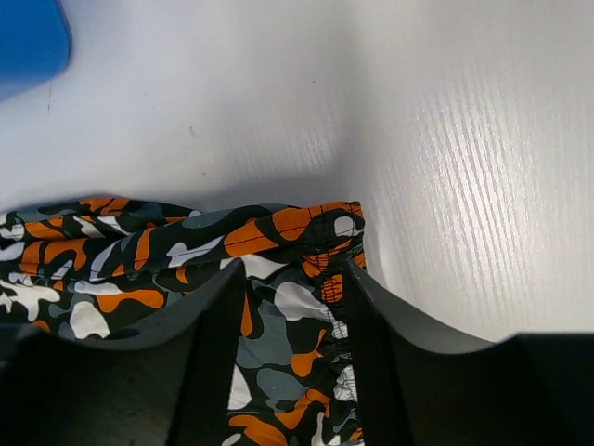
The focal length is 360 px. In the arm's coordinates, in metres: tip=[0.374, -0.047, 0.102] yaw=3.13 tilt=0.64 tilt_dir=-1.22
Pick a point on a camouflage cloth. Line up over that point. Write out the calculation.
Camouflage cloth: pixel (89, 267)
Spot straight below the gripper: (308, 243)
Error right in the picture ≈ -0.156 m
Error up in the picture ≈ -0.038 m
Picture right, in the arm's axes = (cos(yaw), sin(yaw)) = (cos(3.13), sin(3.13)) = (-1.000, 0.012)
Picture up, in the arm's axes = (-sin(yaw), cos(yaw)) = (-0.012, -1.000)
Move = error right × picture right + error up × picture up = -0.156 × (-1.000, 0.012) + (-0.038) × (-0.012, -1.000) = (0.156, 0.036) m
New position = tip + move = (0.374, -0.047) + (0.156, 0.036) = (0.530, -0.011) m
Distance to move = √(0.156² + 0.036²) = 0.160 m
Lined up to begin with (within 0.02 m)? 0.160 ≥ 0.02, so no
